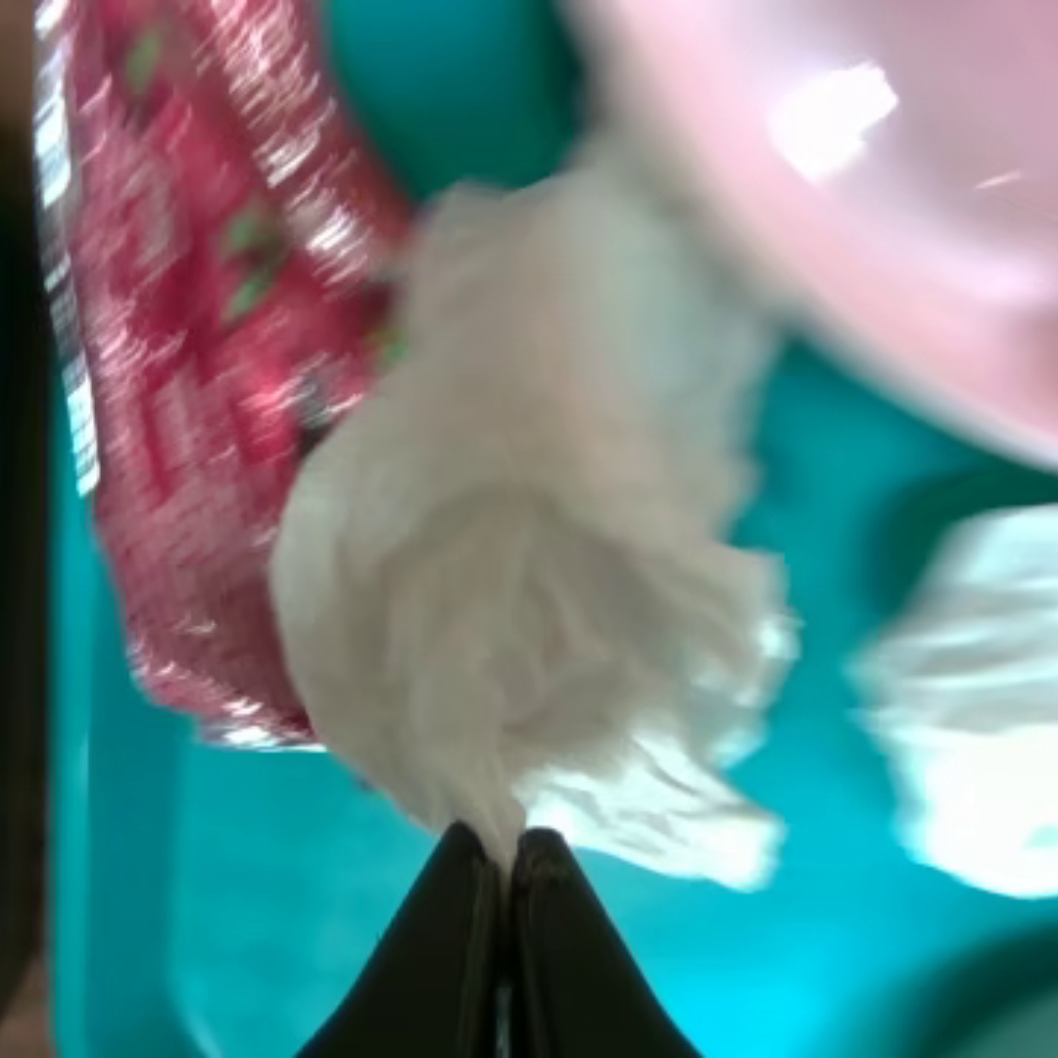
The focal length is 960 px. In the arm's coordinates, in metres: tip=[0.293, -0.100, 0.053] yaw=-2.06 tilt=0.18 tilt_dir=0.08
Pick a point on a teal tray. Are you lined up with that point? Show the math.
Teal tray: at (239, 862)
Going straight down, the gripper lands at: (534, 641)
Error right in the picture ≈ -0.052 m
Error up in the picture ≈ -0.047 m
Picture right, in the arm's axes = (cos(yaw), sin(yaw)) = (cos(-2.06), sin(-2.06)) = (-0.470, -0.883)
Picture up, in the arm's axes = (-sin(yaw), cos(yaw)) = (0.883, -0.470)
Move = error right × picture right + error up × picture up = -0.052 × (-0.470, -0.883) + (-0.047) × (0.883, -0.470) = (-0.017, 0.068) m
Goal = tip + move = (0.293, -0.100) + (-0.017, 0.068) = (0.276, -0.032) m
Distance to move = √((-0.017)² + 0.068²) = 0.070 m
Lined up (within 0.02 m)? 0.070 ≥ 0.02, so no
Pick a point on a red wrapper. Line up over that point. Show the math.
Red wrapper: at (224, 207)
Going straight down, the gripper lands at: (534, 641)
Error right in the picture ≈ -0.036 m
Error up in the picture ≈ 0.063 m
Picture right, in the arm's axes = (cos(yaw), sin(yaw)) = (cos(-2.06), sin(-2.06)) = (-0.470, -0.883)
Picture up, in the arm's axes = (-sin(yaw), cos(yaw)) = (0.883, -0.470)
Move = error right × picture right + error up × picture up = -0.036 × (-0.470, -0.883) + 0.063 × (0.883, -0.470) = (0.073, 0.002) m
Goal = tip + move = (0.293, -0.100) + (0.073, 0.002) = (0.366, -0.098) m
Distance to move = √(0.073² + 0.002²) = 0.073 m
Lined up before the move (within 0.02 m)? 0.073 ≥ 0.02, so no
